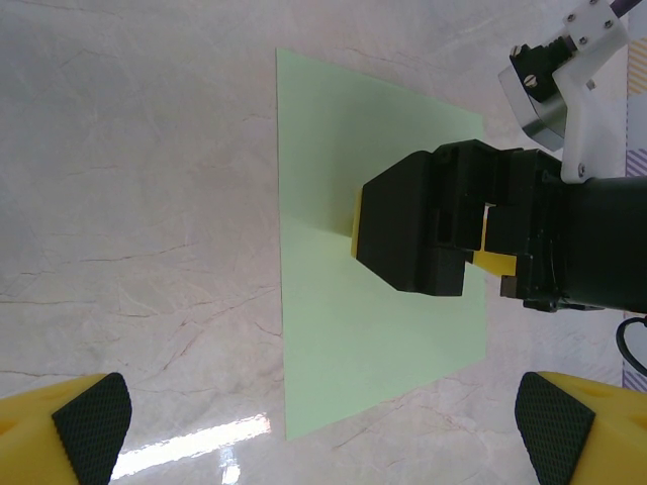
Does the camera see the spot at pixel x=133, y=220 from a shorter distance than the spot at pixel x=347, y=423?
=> Yes
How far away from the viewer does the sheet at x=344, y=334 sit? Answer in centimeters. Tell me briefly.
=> The camera is 22.4cm from the sheet at x=344, y=334.
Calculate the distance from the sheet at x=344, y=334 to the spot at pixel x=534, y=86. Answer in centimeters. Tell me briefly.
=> About 15.8cm apart.
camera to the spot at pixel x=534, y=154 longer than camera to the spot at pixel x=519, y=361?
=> No
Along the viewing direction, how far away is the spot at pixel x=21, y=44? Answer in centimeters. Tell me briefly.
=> The spot at pixel x=21, y=44 sits about 13.1cm away.
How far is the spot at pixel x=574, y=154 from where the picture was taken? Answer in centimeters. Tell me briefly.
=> It's roughly 16.6cm from the lens.
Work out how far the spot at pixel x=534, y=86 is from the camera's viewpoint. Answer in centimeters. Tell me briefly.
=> 18.7cm or so.
